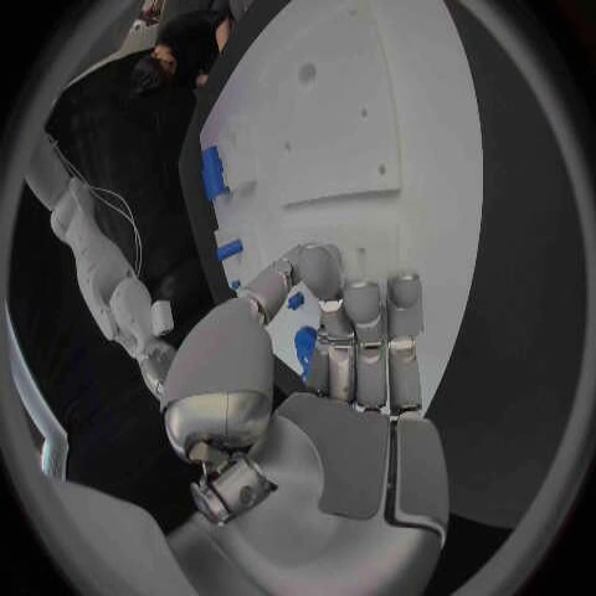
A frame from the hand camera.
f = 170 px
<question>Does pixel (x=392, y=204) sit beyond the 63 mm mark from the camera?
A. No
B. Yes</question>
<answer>B.</answer>
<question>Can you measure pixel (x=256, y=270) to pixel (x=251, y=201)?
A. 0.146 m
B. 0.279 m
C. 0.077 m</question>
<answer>C.</answer>
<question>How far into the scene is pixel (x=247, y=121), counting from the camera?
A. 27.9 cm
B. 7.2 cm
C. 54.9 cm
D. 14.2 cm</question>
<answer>D.</answer>
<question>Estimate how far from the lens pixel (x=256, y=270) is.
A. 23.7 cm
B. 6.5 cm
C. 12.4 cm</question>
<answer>A.</answer>
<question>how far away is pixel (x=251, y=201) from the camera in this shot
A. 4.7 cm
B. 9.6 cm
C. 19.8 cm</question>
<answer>C.</answer>
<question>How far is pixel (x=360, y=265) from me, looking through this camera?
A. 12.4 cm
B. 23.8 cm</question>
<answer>A.</answer>
